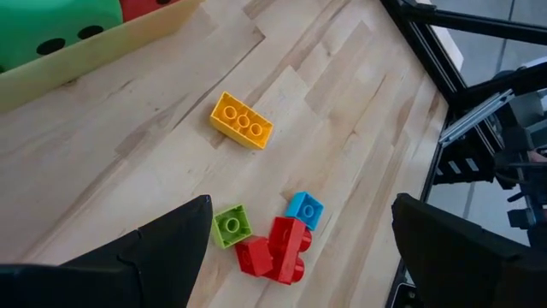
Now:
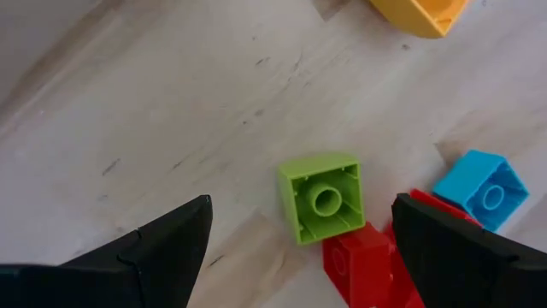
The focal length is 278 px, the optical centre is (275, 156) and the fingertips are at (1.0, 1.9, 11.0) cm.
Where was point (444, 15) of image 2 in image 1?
[261, 141]
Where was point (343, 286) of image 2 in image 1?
[250, 267]
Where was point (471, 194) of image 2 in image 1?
[297, 210]
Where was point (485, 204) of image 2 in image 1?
[306, 215]
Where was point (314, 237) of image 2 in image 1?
[230, 243]
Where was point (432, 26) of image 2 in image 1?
[257, 146]
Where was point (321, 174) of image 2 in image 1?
[227, 212]
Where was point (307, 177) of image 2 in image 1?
[221, 214]
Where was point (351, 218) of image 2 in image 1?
[246, 232]
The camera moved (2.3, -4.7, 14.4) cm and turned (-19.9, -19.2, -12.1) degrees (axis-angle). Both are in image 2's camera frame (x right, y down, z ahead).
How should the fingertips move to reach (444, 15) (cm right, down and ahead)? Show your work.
Same point in image 1: (261, 141)
Lens distortion: small
Without the rotation = (261, 141) rotated by (19.9, 19.2, 12.1) degrees = (375, 43)
Parallax in x = 375 - 444 = -69 px
Pixels from centre = 375 - 275 = 100 px
Depth = (focal length * move right - pixels from centre * move ahead) / parallax = (278 * 2.3 - 100 * 14.4) / (-69) = (639.4 - 1440) / (-69) = -800.6 / (-69) = 11.6 cm
Right of the camera = (x - centre x) * depth / focal length = (444 - 275) * 11.6 / 278 = 7.1 cm
Down from the camera = (y - centre y) * depth / focal length = (15 - 156) * 11.6 / 278 = -5.9 cm
From the fingertips = (right, down, depth) - fingertips = (7.1, -5.9, 11.6) - (1.0, 1.9, 11.0) = (6.1, -7.8, 0.6) cm
Would the fingertips close on that exact spot? no
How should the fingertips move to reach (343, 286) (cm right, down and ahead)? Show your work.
Same point in image 1: (250, 267)
Lens distortion: small
Without the rotation = (250, 267) rotated by (19.9, 19.2, 12.1) degrees = (331, 168)
Parallax in y = 168 - 286 = -118 px
Pixels from centre = 168 - 156 = 12 px
Depth = (focal length * move down - pixels from centre * move ahead) / parallax = (278 * (-4.7) - 12 * 14.4) / (-118) = (-1306.6 - 172.8) / (-118) = -1479.4 / (-118) = 12.5 cm
Right of the camera = (x - centre x) * depth / focal length = (343 - 275) * 12.5 / 278 = 3.1 cm
Down from the camera = (y - centre y) * depth / focal length = (286 - 156) * 12.5 / 278 = 5.8 cm
From the fingertips = (right, down, depth) - fingertips = (3.1, 5.8, 12.5) - (1.0, 1.9, 11.0) = (2.1, 3.9, 1.5) cm
Would the fingertips close on that exact spot? no
